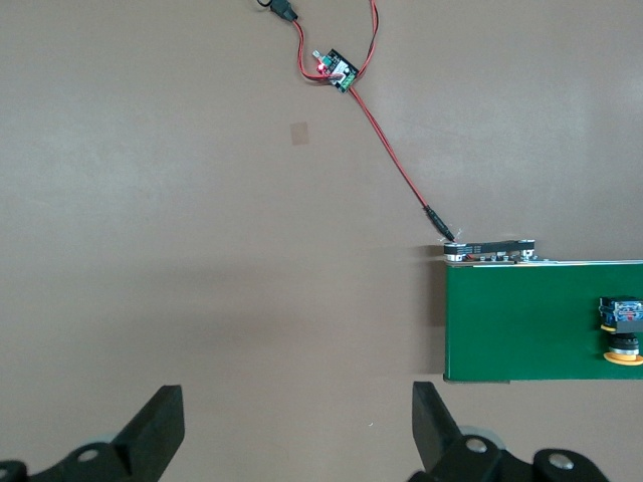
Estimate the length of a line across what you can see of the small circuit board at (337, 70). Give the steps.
True size ≈ 6.8 cm
Opposite edges: (315, 51), (352, 83)
Size in the image = √((352 − 315)² + (83 − 51)²) = 49 px
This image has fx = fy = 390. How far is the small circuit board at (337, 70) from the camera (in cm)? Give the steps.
Distance = focal length × true size ÷ size in the image = 390 × 6.8 ÷ 49 = 54.1 cm
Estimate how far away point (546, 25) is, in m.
0.50
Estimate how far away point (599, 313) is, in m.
0.47
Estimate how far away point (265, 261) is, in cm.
56.1
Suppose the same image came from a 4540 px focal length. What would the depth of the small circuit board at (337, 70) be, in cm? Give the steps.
Distance = focal length × true size ÷ size in the image = 4540 × 6.8 ÷ 49 = 630.0 cm
